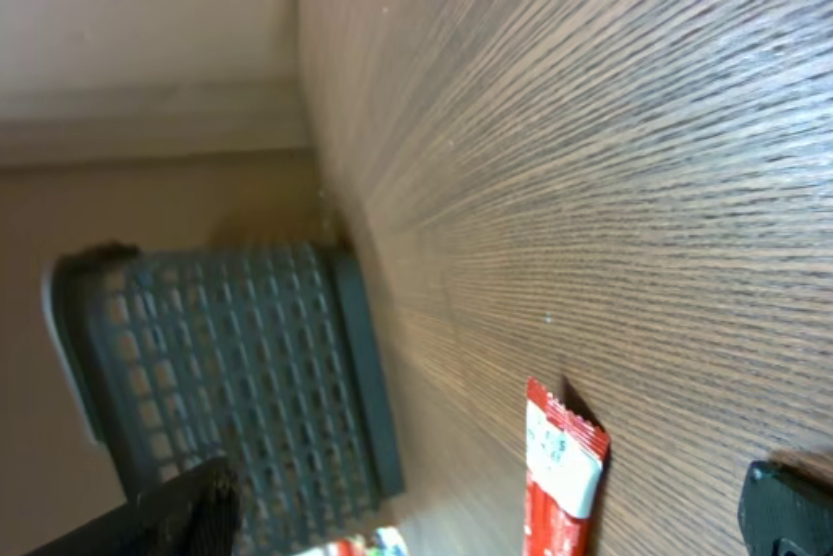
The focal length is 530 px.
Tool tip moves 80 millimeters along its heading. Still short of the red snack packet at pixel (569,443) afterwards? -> No
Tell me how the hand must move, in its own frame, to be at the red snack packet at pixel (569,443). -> Right: 22 millimeters, then down: 36 millimeters, then forward: 53 millimeters
